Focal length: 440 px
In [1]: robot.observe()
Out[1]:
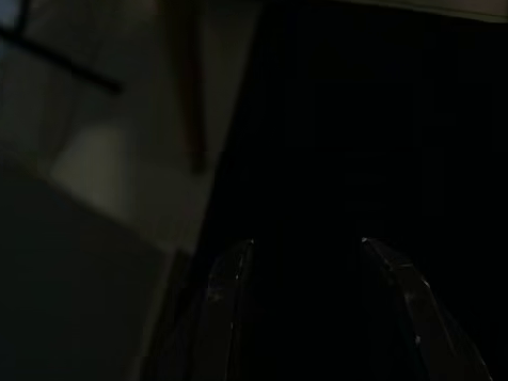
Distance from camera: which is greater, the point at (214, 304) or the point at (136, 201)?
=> point at (136, 201)
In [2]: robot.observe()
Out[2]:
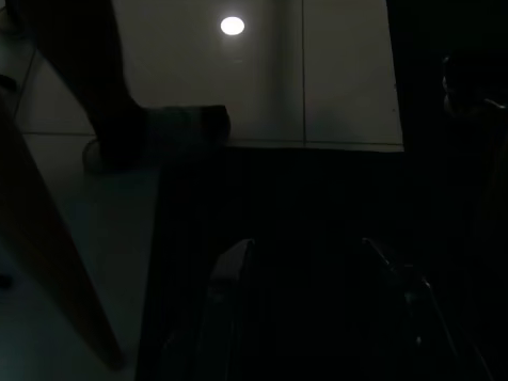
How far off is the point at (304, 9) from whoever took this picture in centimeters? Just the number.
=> 102
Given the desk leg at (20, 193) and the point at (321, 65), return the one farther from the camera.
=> point at (321, 65)
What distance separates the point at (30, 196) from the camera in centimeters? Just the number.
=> 32
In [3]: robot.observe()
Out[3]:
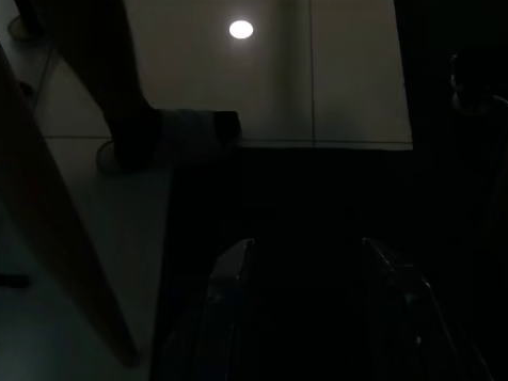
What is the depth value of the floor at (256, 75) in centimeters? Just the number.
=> 96
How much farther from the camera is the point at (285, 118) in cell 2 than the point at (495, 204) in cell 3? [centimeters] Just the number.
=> 26
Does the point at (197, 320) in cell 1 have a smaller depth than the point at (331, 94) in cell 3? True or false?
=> True.
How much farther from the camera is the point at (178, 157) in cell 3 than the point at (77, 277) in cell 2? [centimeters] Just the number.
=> 42
